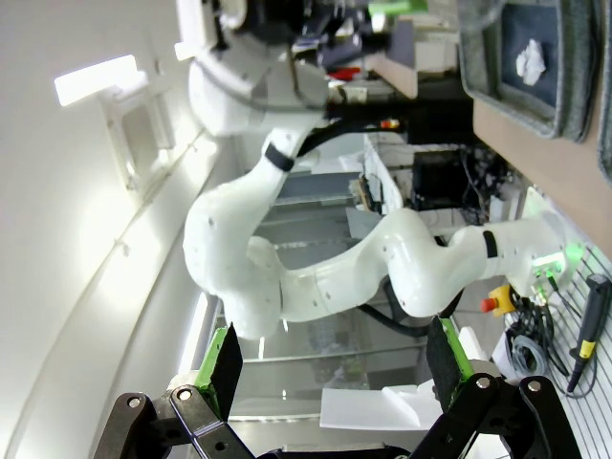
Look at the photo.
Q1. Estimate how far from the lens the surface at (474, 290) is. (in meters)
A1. 2.52 metres

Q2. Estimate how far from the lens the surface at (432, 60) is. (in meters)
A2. 2.49 metres

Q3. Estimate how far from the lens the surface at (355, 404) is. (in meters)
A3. 1.04 metres

